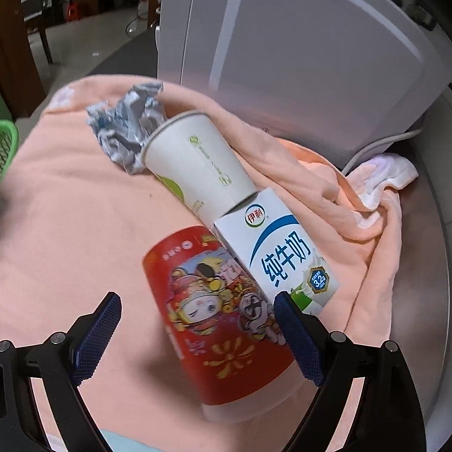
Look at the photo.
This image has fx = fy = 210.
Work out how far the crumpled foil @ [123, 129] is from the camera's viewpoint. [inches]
Estimated at 6.6 inches.
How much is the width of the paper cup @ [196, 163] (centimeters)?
My estimate is 5.9 centimeters.
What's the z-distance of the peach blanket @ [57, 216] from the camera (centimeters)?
17.2 centimeters or so.
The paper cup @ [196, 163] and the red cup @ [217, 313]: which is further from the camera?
The paper cup is the more distant one.
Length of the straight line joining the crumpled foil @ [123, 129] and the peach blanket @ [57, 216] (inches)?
About 4.0 inches.
